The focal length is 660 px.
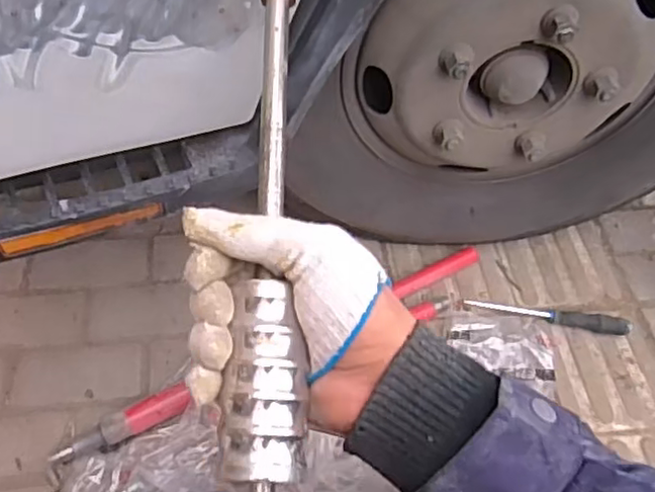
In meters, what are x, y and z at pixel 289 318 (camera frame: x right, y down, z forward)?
(-0.021, 0.037, 0.346)

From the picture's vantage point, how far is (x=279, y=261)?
1.117ft

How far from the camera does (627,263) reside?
1153 mm

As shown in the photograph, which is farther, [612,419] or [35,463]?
[612,419]

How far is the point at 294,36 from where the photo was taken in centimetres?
54.9

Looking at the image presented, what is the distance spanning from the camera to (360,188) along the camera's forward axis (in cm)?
98.0

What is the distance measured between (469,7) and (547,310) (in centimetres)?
53.2

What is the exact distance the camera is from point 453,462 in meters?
0.32

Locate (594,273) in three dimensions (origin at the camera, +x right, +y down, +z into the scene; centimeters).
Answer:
(44.9, 4.5, 113.4)

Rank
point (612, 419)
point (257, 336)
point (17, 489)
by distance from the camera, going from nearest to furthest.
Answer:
point (257, 336), point (17, 489), point (612, 419)

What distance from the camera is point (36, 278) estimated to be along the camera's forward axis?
41.22 inches

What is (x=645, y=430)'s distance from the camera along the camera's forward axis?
38.22 inches

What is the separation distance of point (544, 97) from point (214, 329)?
662 mm

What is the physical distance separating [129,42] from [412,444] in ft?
1.14

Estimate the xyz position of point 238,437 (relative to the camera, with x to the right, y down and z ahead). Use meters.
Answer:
(-0.046, 0.096, 0.333)

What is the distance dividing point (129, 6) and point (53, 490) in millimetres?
682

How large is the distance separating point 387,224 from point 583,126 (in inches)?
12.15

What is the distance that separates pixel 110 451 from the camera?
2.923ft

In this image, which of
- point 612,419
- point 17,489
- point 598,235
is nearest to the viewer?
point 17,489

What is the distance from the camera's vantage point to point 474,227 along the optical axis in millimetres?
1050

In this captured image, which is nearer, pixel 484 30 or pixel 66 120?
pixel 66 120

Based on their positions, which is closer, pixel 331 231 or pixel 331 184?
pixel 331 231

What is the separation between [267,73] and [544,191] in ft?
2.36
